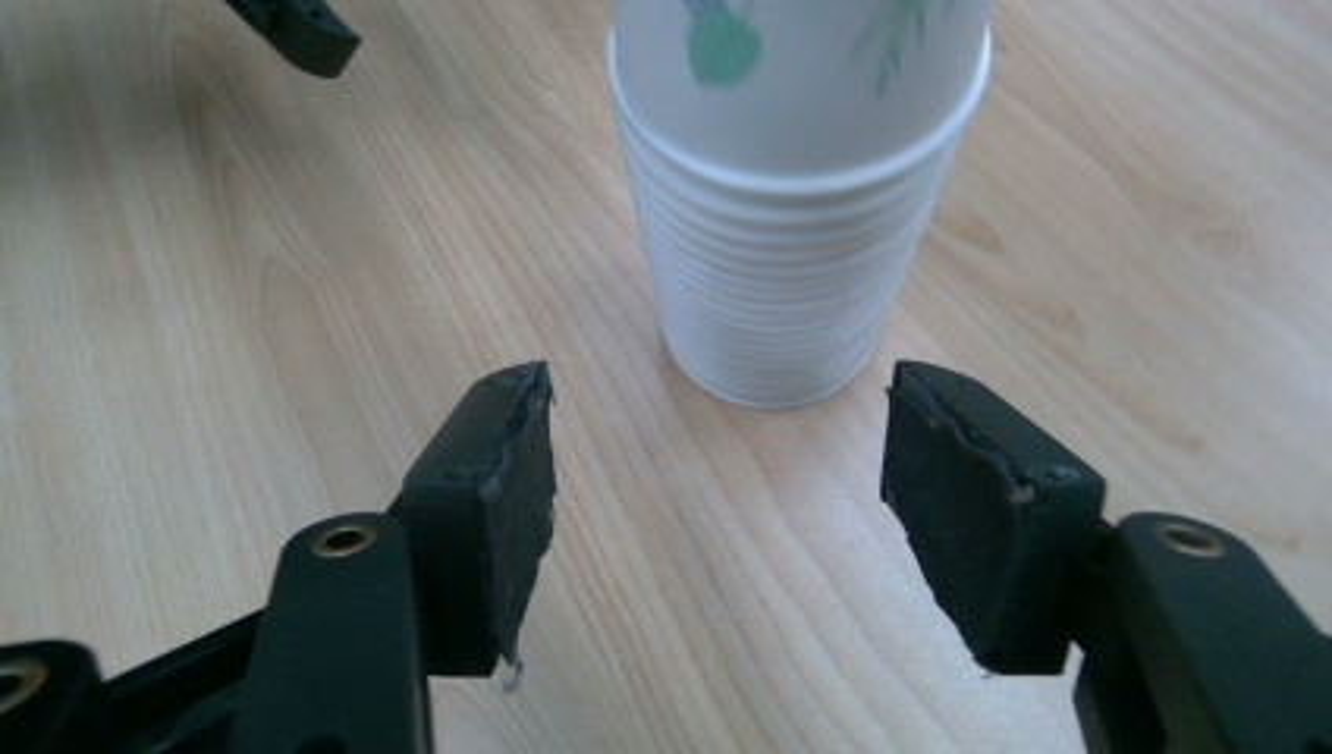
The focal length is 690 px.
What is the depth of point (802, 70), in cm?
10.1
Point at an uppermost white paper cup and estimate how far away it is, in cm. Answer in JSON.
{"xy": [793, 86], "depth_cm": 10.4}
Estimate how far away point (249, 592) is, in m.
0.211
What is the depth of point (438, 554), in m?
0.070
